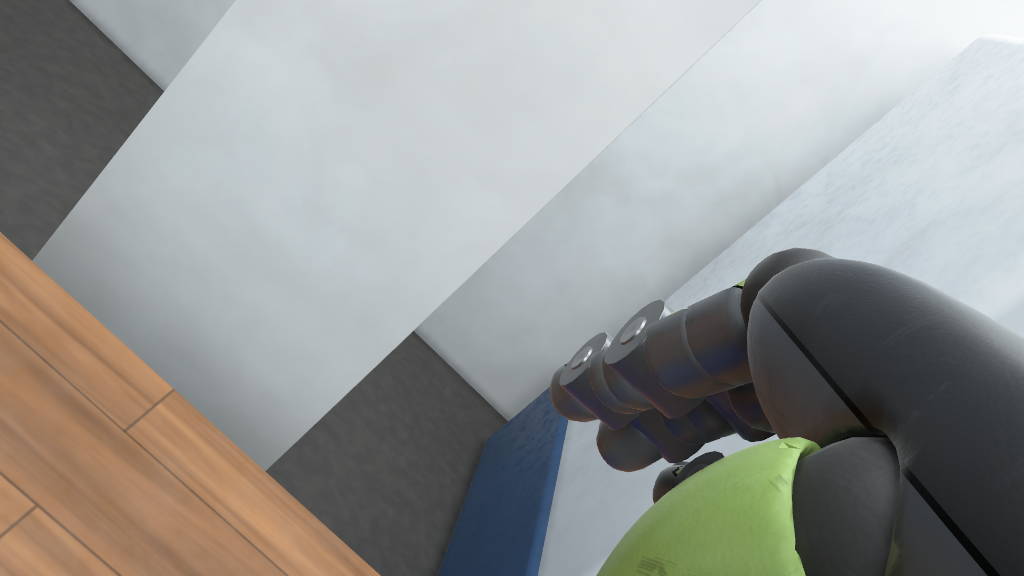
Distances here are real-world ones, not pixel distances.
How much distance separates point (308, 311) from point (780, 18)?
194.1 cm

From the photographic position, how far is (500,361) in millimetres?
3216

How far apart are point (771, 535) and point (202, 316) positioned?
56.67 inches

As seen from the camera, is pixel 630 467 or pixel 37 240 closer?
pixel 630 467

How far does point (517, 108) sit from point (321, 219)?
350 millimetres

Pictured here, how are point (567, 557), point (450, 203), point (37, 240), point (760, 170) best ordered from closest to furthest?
point (450, 203)
point (567, 557)
point (37, 240)
point (760, 170)

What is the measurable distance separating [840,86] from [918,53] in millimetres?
239

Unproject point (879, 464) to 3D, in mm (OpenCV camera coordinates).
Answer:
(36, 17, 84)

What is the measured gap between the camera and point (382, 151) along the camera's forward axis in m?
1.28

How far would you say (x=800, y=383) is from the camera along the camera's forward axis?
4.14 inches

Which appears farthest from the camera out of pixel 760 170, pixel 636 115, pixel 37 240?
pixel 760 170

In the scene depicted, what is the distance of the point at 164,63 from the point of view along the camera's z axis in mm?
3037

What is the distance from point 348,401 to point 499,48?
1639mm

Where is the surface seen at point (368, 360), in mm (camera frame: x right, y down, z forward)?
(-231, 117, 1401)

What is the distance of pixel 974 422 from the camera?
0.08 meters

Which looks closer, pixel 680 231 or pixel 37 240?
pixel 37 240

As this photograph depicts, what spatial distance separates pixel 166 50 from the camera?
3.02 metres

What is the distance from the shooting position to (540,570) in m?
1.90

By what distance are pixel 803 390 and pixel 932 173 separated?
2.02 meters

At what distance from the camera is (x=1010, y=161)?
1.67 metres

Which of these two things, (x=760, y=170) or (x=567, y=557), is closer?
(x=567, y=557)

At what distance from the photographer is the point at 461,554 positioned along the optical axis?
91.29 inches

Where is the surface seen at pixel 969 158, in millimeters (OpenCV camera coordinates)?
(956, -271, 1817)
